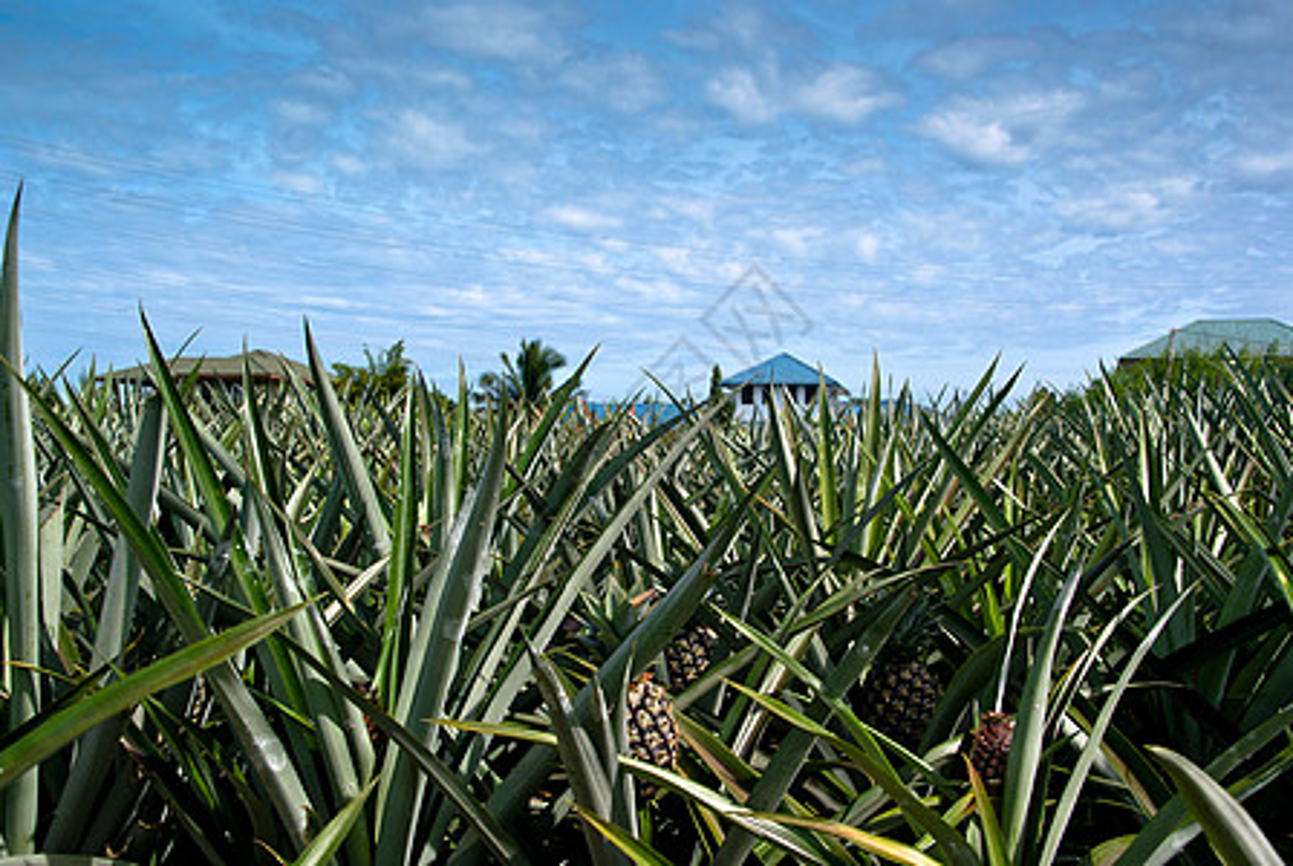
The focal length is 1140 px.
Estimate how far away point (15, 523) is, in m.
1.44
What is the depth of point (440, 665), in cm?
147.9
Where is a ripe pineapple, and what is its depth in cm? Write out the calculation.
Position in the image: (642, 691)
Opposite edges: (607, 587), (665, 766)
Size in the image = √((665 − 607)² + (766 − 587)²) = 188 px
Real size ≈ 26.0 cm
Depth = focal length × real size / size in the image = 1140 × 26.0 / 188 = 157.7 cm
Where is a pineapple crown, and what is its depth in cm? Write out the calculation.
Position in the image: (613, 616)
Opposite edges: (584, 645), (642, 587)
Size in the image = √((642 − 584)² + (645 − 587)²) = 82 px
Real size ≈ 14.0 cm
Depth = focal length × real size / size in the image = 1140 × 14.0 / 82 = 194.6 cm
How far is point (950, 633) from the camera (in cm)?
199.1
